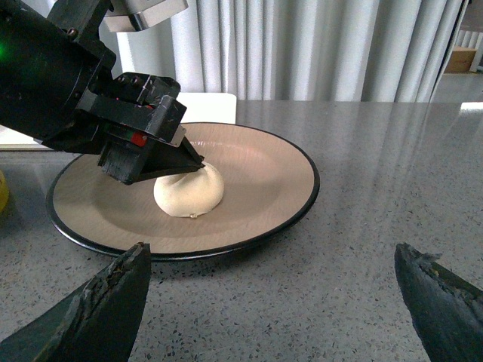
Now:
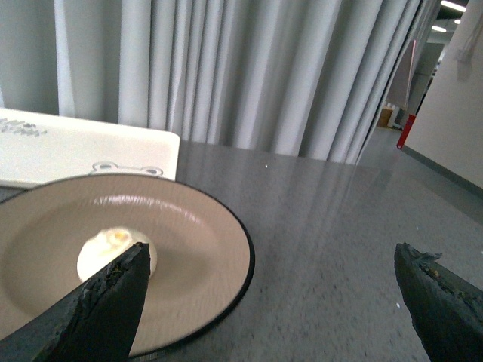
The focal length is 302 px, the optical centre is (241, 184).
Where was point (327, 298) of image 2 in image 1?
[403, 221]
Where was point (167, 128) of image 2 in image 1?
[223, 90]
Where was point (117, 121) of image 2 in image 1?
hidden
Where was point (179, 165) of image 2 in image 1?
[238, 120]
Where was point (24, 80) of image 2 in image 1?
hidden
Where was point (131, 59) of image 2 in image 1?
[181, 25]
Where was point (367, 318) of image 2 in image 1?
[452, 238]
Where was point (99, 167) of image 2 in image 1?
hidden
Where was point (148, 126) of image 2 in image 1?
[205, 91]
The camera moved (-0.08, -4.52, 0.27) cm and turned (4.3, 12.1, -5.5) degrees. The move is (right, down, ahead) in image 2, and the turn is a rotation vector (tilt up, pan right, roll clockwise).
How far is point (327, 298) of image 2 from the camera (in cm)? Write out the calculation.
In image 1: (403, 221)
Lens distortion: small
Without the rotation = (403, 221) rotated by (-4.3, -12.1, 5.5) degrees = (325, 252)
Shift in y = 252 - 298 = -46 px
Pixels from centre = 252 - 184 = 68 px
Depth = (focal length * move down - pixels from centre * move ahead) / shift = (302 * (-4.52) - 68 * 0.27) / (-46) = (-1365.04 - 18.36) / (-46) = -1383.4 / (-46) = 30.1 cm
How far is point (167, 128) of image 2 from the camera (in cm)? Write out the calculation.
In image 1: (223, 90)
Lens distortion: small
Without the rotation = (223, 90) rotated by (-4.3, -12.1, 5.5) degrees = (167, 107)
Shift in y = 107 - 128 = -21 px
Pixels from centre = 107 - 184 = -77 px
Depth = (focal length * move down - pixels from centre * move ahead) / shift = (302 * (-4.52) - (-77) * 0.27) / (-21) = (-1365.04 - (-20.79)) / (-21) = -1344.25 / (-21) = 64.0 cm
